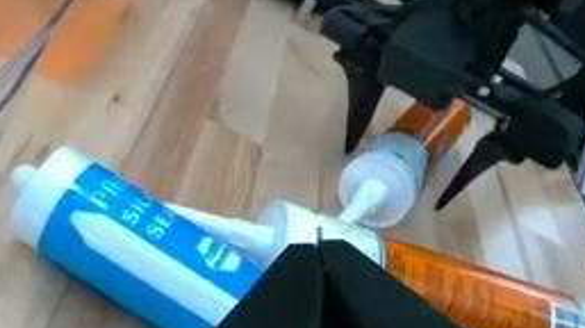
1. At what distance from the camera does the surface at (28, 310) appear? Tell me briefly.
Somewhere near 318mm.
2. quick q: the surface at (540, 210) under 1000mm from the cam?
yes
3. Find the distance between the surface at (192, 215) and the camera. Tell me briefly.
Around 372mm.
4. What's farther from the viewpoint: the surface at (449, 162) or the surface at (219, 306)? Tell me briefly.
The surface at (449, 162) is further away.
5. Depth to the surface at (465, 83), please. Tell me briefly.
Maybe 447mm.
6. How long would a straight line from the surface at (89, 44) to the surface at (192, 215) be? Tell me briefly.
That's roughly 156mm.
